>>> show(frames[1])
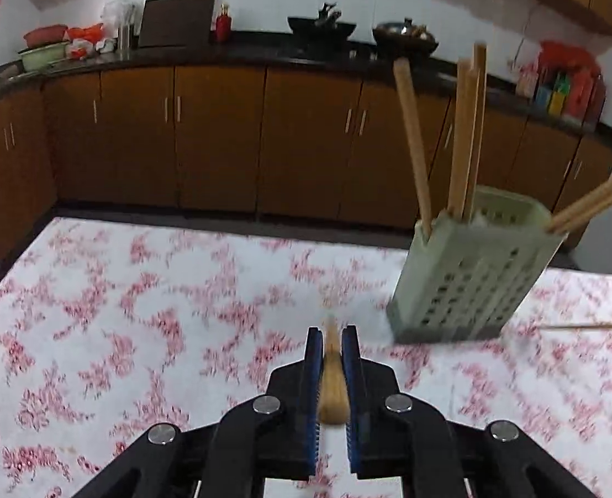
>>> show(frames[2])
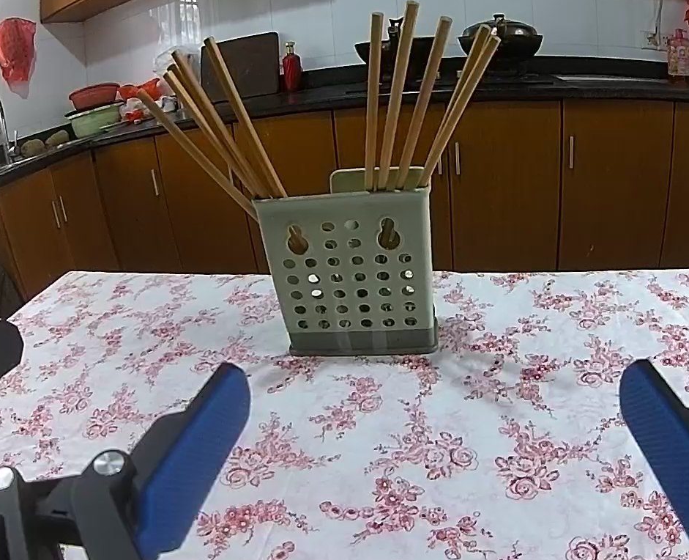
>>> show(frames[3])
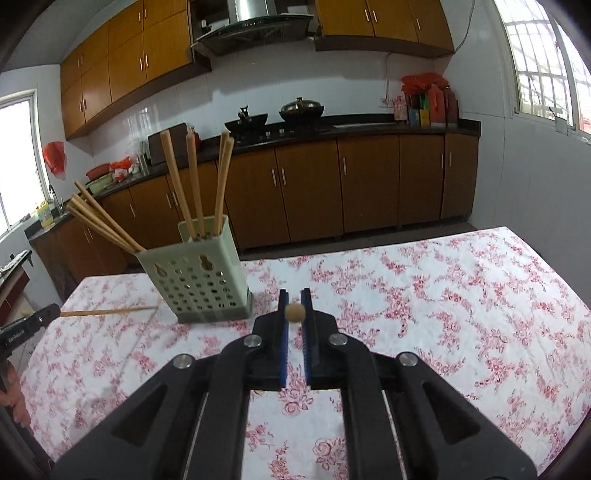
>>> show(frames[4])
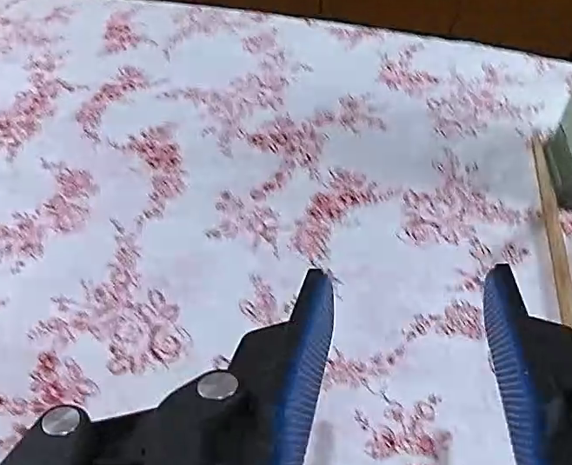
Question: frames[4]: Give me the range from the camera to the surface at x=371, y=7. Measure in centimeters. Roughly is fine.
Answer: About 137cm.

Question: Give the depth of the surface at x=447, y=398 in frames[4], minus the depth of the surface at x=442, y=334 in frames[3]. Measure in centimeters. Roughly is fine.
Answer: -4cm.

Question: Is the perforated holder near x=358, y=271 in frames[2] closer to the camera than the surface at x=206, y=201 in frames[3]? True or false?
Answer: True.

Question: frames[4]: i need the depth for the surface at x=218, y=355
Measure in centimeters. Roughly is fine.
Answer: About 21cm.

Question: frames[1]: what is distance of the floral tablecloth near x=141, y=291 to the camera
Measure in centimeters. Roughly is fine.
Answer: About 32cm.

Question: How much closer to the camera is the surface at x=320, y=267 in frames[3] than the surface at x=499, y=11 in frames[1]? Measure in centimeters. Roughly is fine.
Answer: 97cm.

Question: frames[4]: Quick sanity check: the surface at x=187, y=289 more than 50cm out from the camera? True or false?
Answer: False.

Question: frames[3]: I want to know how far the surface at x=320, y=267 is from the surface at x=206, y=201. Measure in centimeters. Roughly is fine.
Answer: About 124cm.

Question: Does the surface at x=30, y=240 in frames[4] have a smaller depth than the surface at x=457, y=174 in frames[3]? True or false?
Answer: True.

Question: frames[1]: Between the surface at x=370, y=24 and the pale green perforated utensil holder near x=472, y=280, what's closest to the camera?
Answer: The pale green perforated utensil holder near x=472, y=280.

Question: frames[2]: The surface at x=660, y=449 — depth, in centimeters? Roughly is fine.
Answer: About 8cm.

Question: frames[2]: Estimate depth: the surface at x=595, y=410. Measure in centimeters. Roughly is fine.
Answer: About 27cm.

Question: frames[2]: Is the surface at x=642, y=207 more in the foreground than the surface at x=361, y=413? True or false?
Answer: False.

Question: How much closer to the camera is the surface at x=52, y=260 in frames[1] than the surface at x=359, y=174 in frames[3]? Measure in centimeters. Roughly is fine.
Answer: 102cm.

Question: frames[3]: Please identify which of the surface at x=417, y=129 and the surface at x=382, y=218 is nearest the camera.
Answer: The surface at x=417, y=129.

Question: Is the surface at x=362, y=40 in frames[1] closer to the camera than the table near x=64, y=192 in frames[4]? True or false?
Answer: False.

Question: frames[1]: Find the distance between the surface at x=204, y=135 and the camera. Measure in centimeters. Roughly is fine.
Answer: About 134cm.

